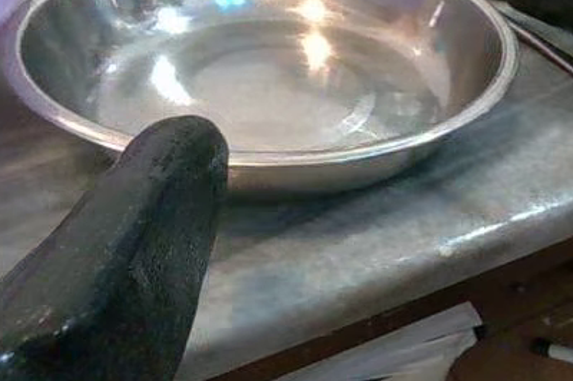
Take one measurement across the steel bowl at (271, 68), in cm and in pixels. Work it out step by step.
True span: about 15.0 cm
Endpoints: (5, 68), (517, 68)
Span in pixels = 517 - 5 = 512 px
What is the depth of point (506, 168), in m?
0.189
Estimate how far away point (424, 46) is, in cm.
23.4
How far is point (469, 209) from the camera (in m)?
0.172
